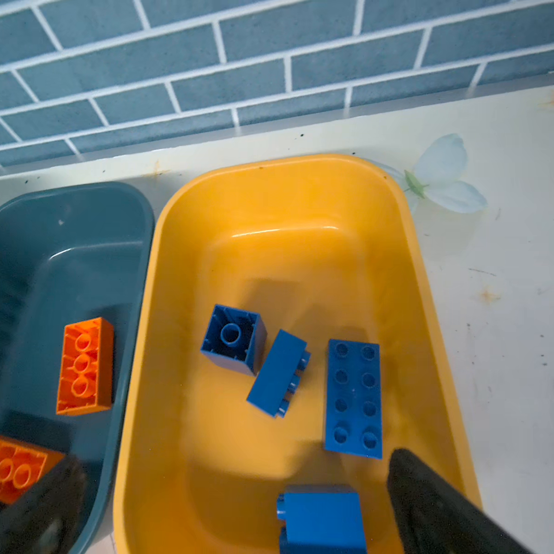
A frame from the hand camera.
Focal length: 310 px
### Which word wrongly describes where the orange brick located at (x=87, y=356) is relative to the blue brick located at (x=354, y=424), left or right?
right

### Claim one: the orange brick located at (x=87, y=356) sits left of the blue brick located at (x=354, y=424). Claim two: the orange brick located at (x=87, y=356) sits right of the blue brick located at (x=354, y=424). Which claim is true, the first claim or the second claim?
the first claim

